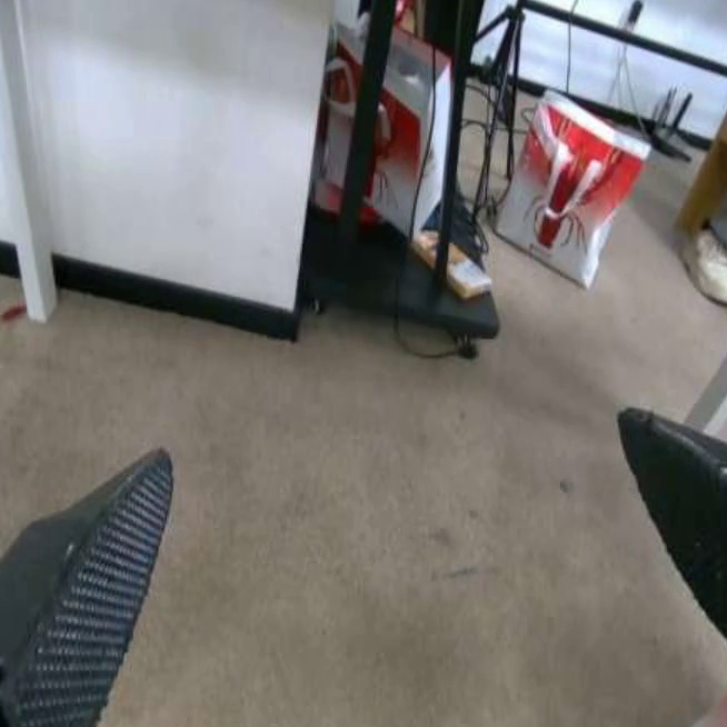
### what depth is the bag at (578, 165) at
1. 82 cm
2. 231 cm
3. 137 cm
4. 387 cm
3

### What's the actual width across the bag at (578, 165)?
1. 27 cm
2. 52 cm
1

